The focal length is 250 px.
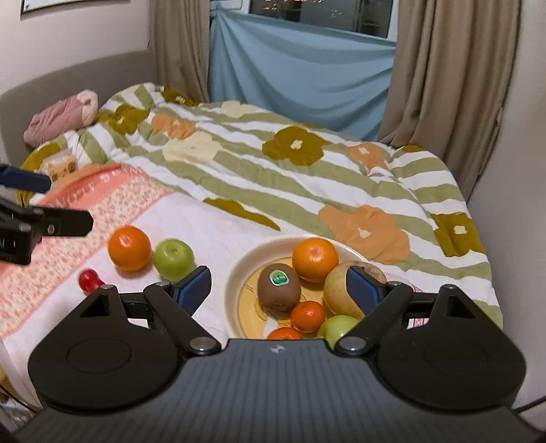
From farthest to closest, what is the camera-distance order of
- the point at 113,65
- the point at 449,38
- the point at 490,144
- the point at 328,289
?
the point at 113,65
the point at 490,144
the point at 449,38
the point at 328,289

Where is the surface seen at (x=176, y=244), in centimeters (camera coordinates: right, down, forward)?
(-12.1, 4.1, 29.2)

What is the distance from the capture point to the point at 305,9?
1.128 metres

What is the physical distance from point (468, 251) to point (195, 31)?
5.676 ft

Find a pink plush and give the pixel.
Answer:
(61,116)

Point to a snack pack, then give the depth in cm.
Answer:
[61,165], 68.1 cm

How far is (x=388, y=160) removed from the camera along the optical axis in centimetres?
109.2

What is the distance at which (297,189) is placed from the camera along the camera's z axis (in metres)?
0.801

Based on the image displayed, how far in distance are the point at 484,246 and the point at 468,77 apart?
31.95 inches

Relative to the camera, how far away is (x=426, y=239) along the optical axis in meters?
0.658

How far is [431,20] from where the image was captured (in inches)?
28.03

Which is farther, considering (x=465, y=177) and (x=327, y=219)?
(x=465, y=177)

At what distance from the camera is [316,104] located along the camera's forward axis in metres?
1.409

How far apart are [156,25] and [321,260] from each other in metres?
1.818

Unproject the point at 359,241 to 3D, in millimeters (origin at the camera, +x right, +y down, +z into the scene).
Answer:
(223, 81, 651)

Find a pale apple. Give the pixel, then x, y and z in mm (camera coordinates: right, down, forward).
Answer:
[338, 290], at (65, 83, 251)

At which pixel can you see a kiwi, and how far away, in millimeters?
[278, 288], 264 millimeters

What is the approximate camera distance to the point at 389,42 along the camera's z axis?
1049mm

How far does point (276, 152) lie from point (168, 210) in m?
0.625

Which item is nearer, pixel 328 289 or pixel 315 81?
pixel 328 289

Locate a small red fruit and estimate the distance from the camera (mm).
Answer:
[88, 279], 249 mm

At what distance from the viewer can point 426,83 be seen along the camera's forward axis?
87.6 centimetres

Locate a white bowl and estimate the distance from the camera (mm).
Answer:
[239,273], 300 mm
